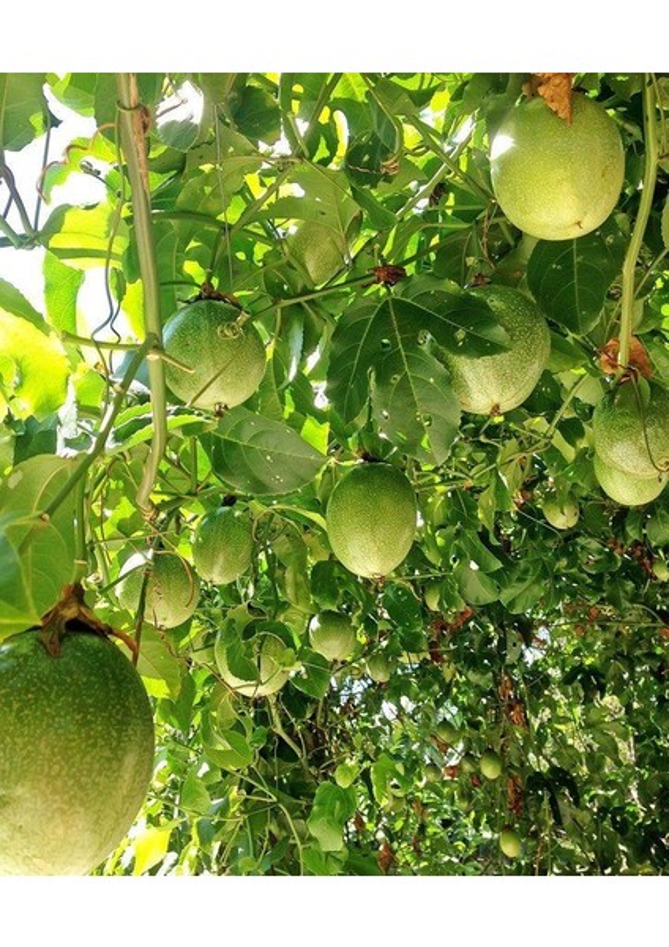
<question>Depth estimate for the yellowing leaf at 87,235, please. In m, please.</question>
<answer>0.935 m</answer>
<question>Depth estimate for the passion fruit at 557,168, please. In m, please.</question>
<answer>0.752 m</answer>
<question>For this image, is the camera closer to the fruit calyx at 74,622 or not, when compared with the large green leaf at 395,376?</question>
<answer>Yes</answer>
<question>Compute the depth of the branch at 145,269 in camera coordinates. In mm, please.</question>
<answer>710 mm</answer>
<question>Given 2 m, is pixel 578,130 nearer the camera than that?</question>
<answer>Yes</answer>
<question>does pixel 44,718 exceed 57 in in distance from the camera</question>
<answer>No</answer>
